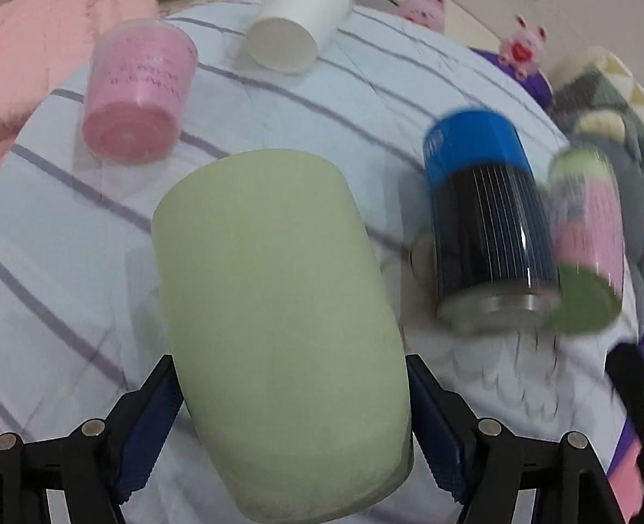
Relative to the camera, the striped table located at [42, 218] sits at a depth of 5.4 in.
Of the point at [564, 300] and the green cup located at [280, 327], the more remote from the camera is the point at [564, 300].
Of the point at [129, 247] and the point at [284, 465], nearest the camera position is the point at [284, 465].
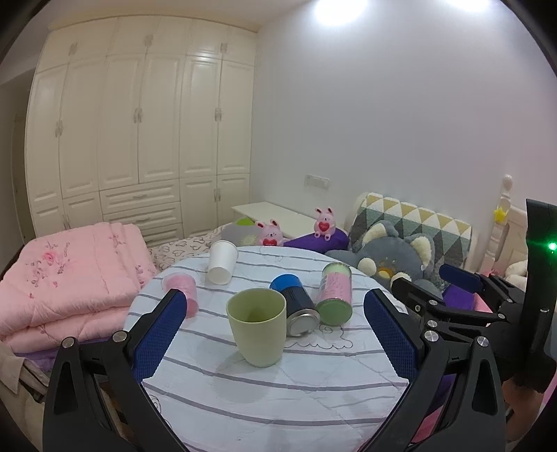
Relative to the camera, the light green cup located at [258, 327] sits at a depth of 9.0 in.
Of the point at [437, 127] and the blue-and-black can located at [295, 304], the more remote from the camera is the point at [437, 127].
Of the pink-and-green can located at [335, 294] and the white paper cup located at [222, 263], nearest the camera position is the pink-and-green can.
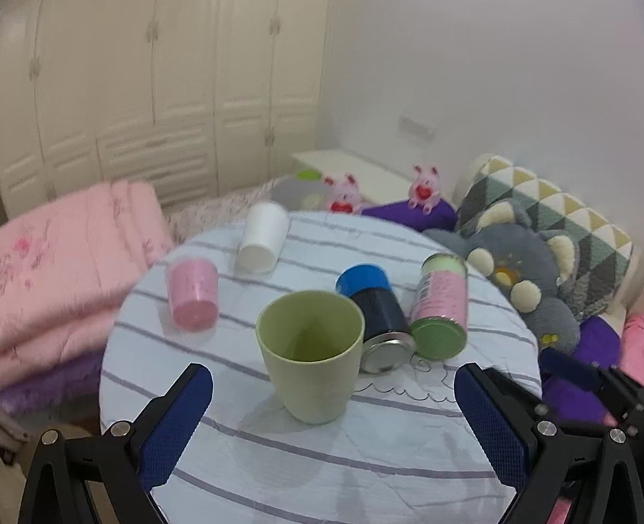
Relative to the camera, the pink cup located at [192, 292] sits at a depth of 11.5 in.
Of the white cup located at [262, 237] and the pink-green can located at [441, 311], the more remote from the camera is the white cup.
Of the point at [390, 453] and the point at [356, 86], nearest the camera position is the point at [390, 453].
